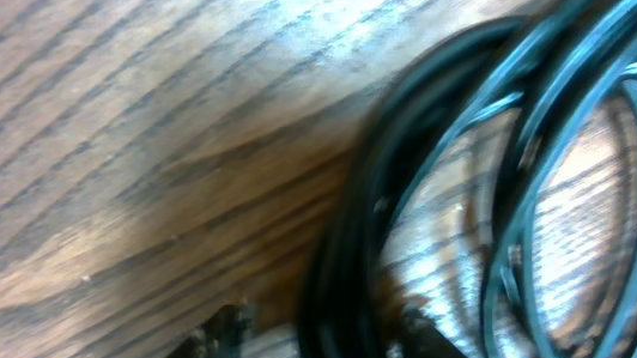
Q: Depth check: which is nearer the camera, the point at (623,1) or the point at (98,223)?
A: the point at (623,1)
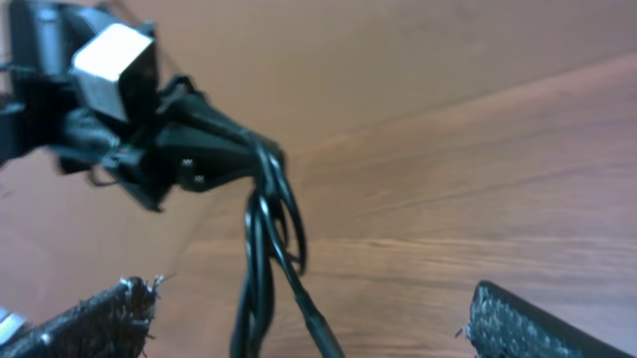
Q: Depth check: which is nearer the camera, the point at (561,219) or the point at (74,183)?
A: the point at (561,219)
